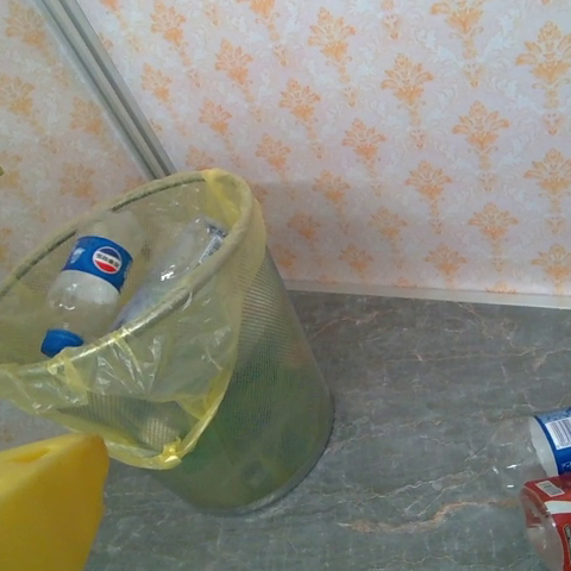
Question: In the camera's view, which way, right or left, should the blue-capped bottle seen at (83, 294) be pushed to move it toward the gripper?
[A] left [B] right
Answer: B

Question: Would nudging the blue-capped bottle seen at (83, 294) a little to the right in the camera's view make the gap between the blue-capped bottle seen at (83, 294) and the gripper smaller or larger?
[A] larger [B] smaller
Answer: B

